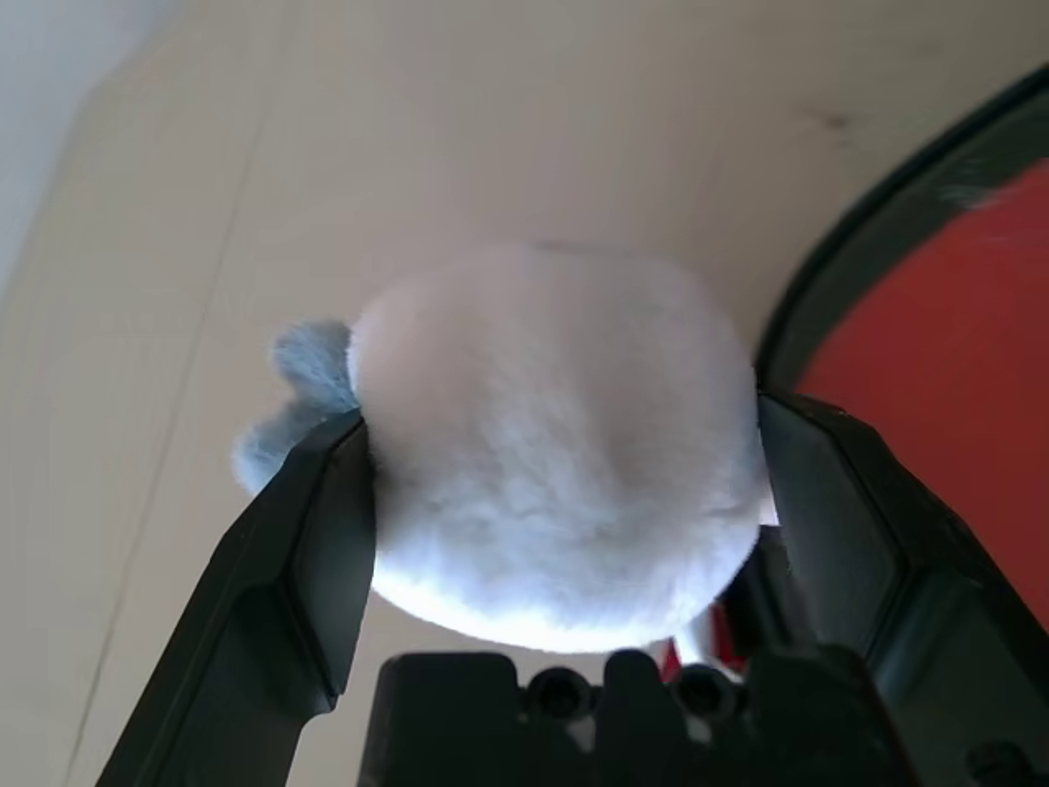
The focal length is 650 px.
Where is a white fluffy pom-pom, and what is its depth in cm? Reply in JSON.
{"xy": [558, 445], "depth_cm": 11.0}
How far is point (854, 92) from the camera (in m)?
0.183
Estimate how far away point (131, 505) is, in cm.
37.1
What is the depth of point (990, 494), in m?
0.126
